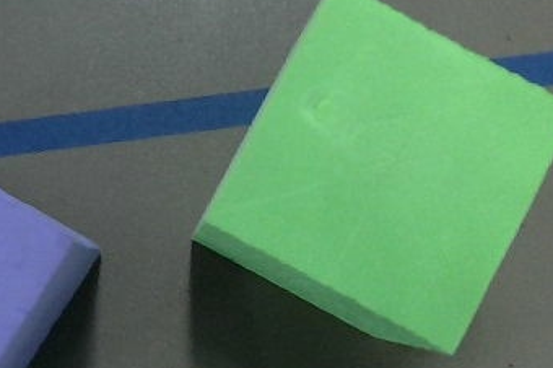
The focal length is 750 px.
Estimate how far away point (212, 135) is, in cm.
21.9
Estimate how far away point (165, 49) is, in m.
0.220
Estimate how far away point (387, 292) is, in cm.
15.8
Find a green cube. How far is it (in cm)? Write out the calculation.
Pixel: (378, 189)
Endpoints: (260, 107), (512, 240)
Span in the image = sqrt((512 - 260)**2 + (240 - 107)**2) = 285 px
Physical span ~ 6.0 cm
Depth = focal length * physical span / span in the image = 750 * 6.0 / 285 = 15.8 cm
